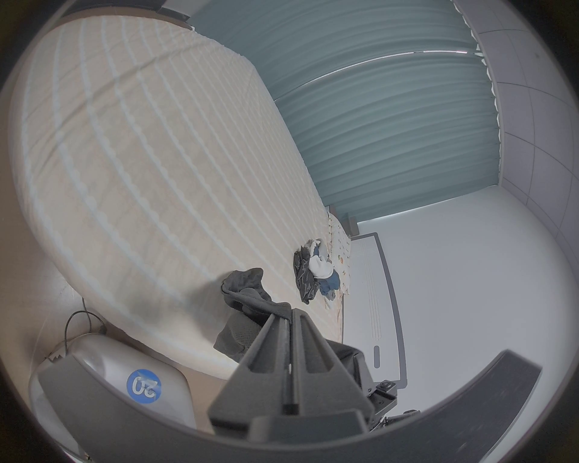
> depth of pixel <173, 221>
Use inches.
10.2 in
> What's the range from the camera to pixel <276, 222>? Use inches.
24.2 in
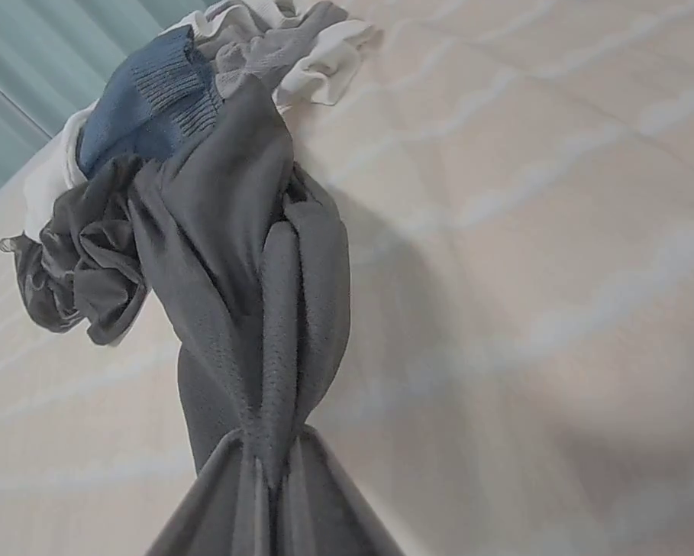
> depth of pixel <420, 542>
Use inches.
5.3 in
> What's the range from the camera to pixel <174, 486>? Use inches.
7.4 in
